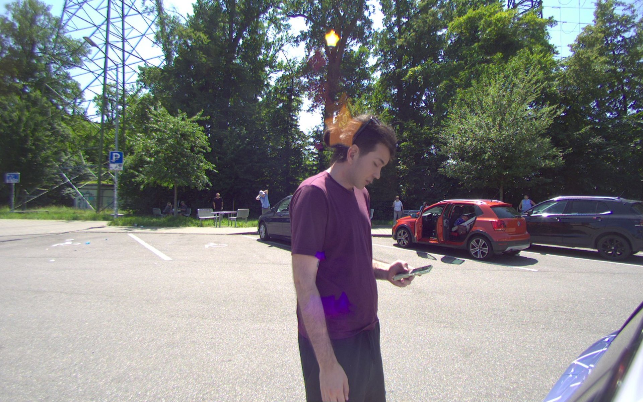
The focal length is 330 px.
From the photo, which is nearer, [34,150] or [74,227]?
[74,227]

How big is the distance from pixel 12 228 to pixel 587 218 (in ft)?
70.3

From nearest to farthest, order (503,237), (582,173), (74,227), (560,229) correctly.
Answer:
(503,237), (560,229), (74,227), (582,173)

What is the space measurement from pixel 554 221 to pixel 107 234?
15.4 m

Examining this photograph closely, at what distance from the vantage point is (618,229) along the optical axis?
8508 millimetres

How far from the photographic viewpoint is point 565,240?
9.24 metres

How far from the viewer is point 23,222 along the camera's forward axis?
1726 centimetres

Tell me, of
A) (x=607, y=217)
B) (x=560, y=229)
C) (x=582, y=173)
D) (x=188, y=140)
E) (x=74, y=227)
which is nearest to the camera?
(x=607, y=217)

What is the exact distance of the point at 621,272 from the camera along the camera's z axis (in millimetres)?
6867

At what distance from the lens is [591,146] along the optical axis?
1944 cm

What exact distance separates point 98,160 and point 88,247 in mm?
27800

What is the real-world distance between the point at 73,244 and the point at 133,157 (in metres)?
21.6

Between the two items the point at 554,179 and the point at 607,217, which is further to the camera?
the point at 554,179

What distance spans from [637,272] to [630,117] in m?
22.4

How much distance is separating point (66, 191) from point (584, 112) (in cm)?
5635

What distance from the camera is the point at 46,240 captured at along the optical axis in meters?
11.3

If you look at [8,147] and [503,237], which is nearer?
[503,237]

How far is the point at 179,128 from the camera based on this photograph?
57.8 feet

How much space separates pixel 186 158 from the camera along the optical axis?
1796 cm

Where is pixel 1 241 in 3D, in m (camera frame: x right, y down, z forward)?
(-10.30, 1.40, 10.84)

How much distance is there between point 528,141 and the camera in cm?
1513

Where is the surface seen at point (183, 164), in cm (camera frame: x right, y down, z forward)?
(-729, -168, 1810)

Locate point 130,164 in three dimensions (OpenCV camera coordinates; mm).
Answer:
(-17133, -2849, 30419)
